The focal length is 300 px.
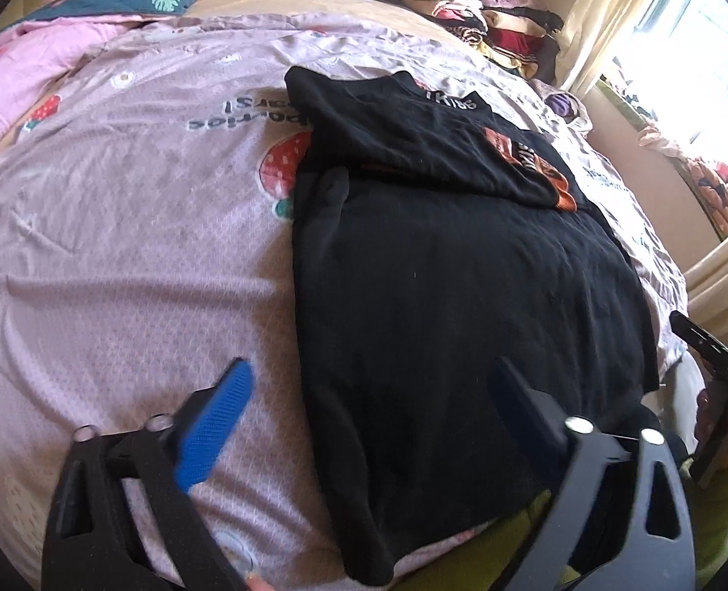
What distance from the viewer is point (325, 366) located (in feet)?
0.449

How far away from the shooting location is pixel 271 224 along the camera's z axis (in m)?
0.180

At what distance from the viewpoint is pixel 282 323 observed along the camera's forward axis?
5.85 inches

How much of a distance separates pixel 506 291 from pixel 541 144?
33.0cm

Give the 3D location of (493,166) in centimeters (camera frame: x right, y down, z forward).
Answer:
(12.8, -12.6, 25.9)

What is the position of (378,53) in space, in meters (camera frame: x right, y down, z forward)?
(0.026, -0.432, 0.414)

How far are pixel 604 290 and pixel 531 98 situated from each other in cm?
63.6

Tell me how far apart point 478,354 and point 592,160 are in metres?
0.606

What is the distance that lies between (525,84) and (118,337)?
3.380 feet

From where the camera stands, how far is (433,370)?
0.509ft

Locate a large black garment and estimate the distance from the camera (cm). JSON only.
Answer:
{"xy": [467, 311], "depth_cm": 17.6}

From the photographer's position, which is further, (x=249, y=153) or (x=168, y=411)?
(x=249, y=153)

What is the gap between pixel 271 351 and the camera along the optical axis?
0.465ft

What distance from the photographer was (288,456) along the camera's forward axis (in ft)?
0.408

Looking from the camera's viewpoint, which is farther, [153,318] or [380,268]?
[380,268]

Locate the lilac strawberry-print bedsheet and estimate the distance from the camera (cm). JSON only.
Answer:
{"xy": [123, 243], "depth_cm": 14.3}

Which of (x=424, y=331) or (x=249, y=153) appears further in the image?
(x=249, y=153)

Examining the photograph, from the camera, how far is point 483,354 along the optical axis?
169mm

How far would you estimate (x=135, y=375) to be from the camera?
114mm
